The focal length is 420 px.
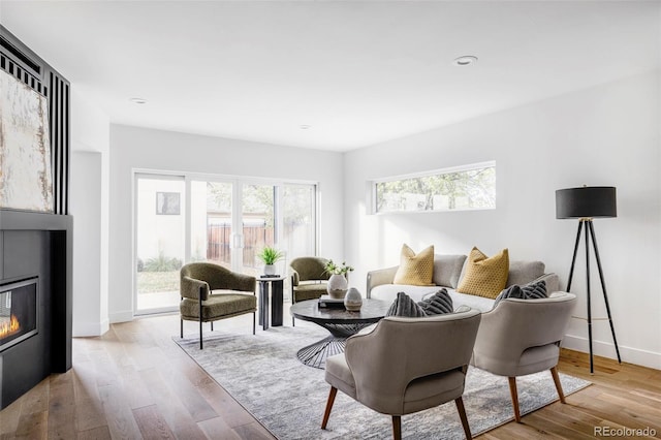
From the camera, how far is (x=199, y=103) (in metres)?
4.49

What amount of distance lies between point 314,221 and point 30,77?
15.3 ft

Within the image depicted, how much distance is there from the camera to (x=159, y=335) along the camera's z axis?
4.69m

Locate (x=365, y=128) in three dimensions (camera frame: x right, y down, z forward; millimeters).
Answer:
(466, -1232, 5629)

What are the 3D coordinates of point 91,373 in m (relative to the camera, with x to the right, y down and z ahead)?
(-1.99, 1.28, 3.48)

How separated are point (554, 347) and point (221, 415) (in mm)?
2230

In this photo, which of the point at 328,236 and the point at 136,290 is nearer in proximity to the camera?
the point at 136,290

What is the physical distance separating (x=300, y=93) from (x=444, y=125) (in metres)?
2.23

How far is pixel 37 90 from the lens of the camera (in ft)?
10.5

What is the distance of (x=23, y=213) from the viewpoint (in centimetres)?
286

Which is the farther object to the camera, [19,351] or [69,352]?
[69,352]

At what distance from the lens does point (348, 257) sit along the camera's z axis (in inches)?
283

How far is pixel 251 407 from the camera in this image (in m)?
2.80

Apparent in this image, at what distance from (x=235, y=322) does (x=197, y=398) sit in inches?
92.1

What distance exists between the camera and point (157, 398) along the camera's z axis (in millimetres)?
2969

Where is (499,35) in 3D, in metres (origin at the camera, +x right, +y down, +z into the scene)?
(1.19, -1.29, 2.93)

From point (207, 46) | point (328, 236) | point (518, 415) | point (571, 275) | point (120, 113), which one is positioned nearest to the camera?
point (518, 415)

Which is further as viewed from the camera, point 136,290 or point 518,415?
point 136,290

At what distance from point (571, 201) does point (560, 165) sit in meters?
0.80

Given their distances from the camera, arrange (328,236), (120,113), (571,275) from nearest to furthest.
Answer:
(571,275) → (120,113) → (328,236)

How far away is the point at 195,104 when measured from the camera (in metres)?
4.53

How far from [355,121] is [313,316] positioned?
2.75 metres

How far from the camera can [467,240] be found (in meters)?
5.20
